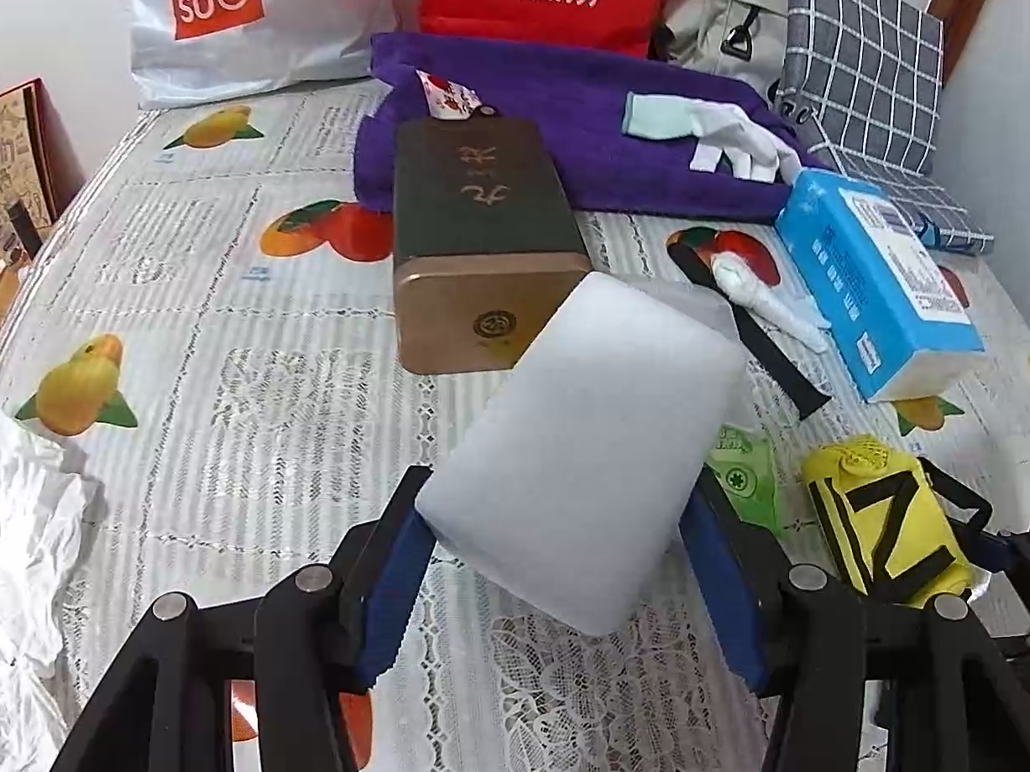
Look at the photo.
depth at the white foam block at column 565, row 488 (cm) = 9.5
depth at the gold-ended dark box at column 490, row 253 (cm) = 19.4
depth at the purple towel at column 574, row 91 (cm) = 42.9
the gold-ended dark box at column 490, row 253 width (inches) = 3.0
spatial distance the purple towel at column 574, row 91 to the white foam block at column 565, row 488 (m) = 0.423
